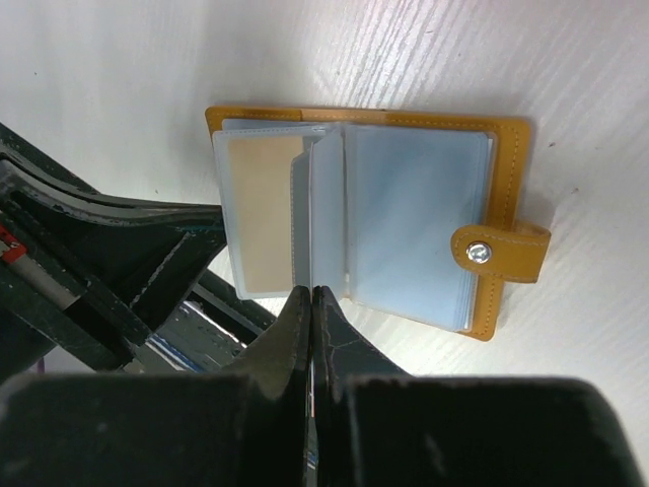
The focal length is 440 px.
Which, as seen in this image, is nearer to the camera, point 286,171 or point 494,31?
point 494,31

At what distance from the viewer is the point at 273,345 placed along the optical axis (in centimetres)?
9.1

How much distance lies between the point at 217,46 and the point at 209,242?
0.333ft

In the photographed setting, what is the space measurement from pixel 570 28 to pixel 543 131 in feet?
0.12

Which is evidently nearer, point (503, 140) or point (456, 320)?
point (503, 140)

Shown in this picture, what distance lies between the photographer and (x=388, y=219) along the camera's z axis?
0.692 ft

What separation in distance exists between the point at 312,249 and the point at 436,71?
90 mm

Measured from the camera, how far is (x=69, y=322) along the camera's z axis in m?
0.17

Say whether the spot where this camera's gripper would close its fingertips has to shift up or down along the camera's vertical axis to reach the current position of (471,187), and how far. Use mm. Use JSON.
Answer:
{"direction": "up", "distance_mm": 41}

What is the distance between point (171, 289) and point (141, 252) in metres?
0.03

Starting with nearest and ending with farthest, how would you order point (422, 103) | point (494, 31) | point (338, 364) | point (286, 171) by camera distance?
point (338, 364) < point (494, 31) < point (422, 103) < point (286, 171)

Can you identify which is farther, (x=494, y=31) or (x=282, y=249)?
(x=282, y=249)

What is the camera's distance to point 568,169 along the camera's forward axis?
0.568ft

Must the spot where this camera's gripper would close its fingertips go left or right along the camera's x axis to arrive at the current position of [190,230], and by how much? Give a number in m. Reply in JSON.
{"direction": "left", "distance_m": 0.064}

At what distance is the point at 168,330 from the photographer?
13.84 inches

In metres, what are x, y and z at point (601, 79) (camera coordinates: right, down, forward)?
(0.098, -0.058, 0.156)

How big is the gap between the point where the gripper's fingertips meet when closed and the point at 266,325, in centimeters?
15.9

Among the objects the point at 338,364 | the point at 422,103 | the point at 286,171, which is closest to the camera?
the point at 338,364

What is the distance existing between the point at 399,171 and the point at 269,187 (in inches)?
2.46

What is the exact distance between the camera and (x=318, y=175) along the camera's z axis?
0.19 meters

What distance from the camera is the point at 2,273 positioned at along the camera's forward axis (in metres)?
0.15

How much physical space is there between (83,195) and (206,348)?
0.17m

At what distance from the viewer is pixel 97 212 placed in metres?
0.18

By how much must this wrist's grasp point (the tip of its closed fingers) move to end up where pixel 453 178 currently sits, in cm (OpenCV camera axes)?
(6.0, -4.5, 4.0)

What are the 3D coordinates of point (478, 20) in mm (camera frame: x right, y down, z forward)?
(58, -84, 165)

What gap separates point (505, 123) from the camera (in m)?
0.17

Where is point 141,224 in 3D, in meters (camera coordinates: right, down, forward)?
(-0.083, -0.008, 0.197)
